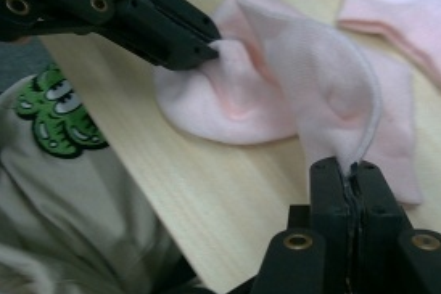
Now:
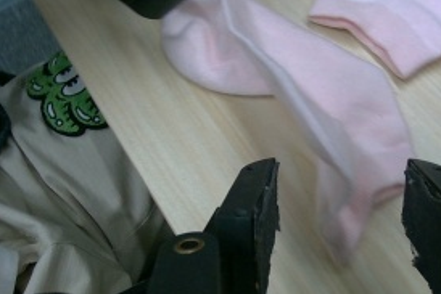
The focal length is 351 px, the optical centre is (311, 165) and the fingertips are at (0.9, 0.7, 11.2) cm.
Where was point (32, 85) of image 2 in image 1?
[21, 103]
